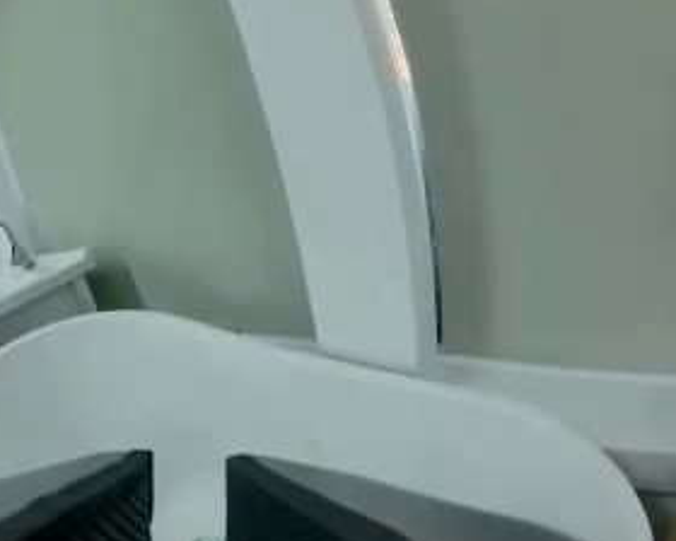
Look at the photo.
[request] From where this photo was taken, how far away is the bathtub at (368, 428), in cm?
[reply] 76.2 cm, roughly.
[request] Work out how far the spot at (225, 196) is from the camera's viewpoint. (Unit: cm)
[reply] It's roughly 96.1 cm from the lens.
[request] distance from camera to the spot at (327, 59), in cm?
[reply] Estimated at 57.3 cm.
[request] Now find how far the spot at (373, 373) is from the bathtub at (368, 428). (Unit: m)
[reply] approx 0.123 m
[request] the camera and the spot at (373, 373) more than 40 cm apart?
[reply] Yes.
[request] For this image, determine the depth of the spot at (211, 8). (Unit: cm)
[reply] The depth is 74.9 cm.
